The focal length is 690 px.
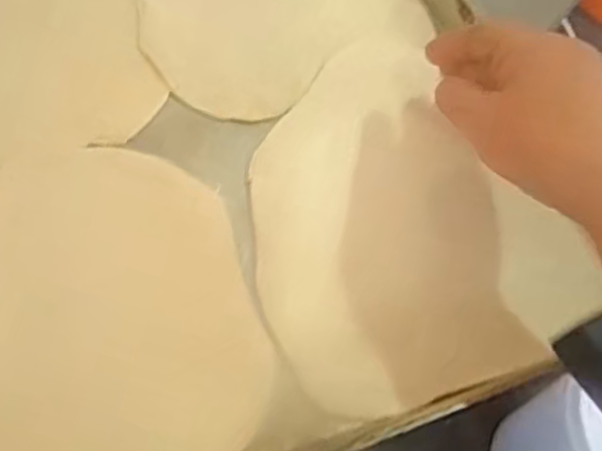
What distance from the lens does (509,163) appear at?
12.56 inches

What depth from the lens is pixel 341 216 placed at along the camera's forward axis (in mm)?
388

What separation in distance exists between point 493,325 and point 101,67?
0.882ft

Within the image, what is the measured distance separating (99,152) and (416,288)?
191mm

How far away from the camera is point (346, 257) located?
0.376 metres

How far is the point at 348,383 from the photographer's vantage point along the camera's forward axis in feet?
1.108

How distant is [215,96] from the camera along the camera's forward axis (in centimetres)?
41.5

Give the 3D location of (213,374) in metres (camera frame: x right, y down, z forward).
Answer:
(-0.045, 0.074, 0.335)

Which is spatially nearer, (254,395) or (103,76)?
(254,395)

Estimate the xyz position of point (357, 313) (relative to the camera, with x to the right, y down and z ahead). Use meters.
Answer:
(0.027, 0.046, 0.359)

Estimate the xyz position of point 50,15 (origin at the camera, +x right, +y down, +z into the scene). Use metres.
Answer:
(-0.160, -0.133, 0.421)

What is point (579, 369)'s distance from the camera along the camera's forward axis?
0.873 ft

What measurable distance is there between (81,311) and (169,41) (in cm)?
18.6

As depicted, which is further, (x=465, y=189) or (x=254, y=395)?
(x=465, y=189)

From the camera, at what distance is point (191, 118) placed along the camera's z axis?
0.406 meters

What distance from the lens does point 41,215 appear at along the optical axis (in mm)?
355

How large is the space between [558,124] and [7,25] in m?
0.316

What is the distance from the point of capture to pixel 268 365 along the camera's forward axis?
337 mm

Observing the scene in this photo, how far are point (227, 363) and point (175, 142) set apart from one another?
13.7 cm

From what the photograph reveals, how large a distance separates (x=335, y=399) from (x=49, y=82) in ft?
0.806
